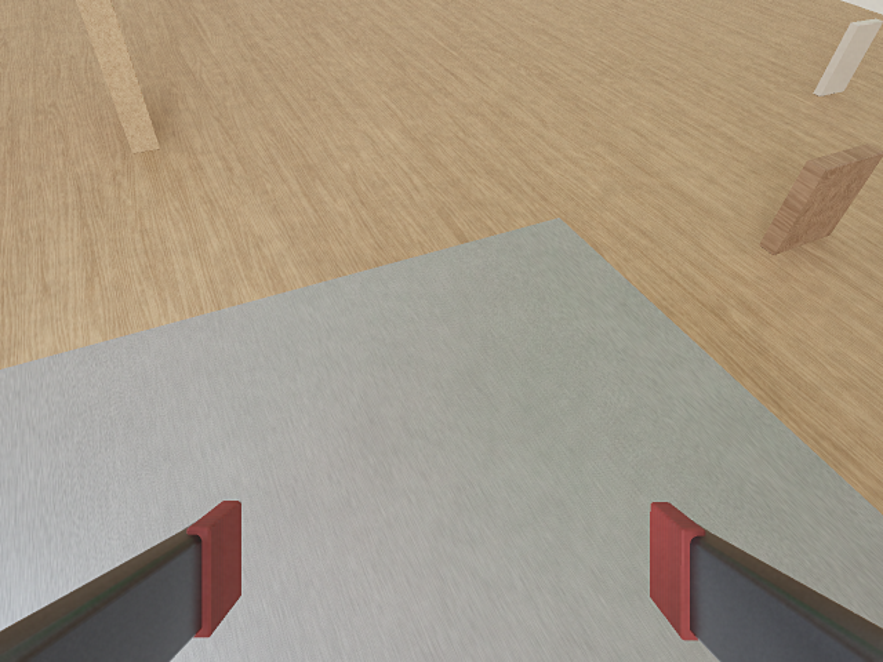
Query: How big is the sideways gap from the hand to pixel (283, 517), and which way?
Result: 13.1 cm left.
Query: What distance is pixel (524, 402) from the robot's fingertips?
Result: 40.7 cm.
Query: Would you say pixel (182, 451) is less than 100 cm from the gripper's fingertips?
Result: Yes.
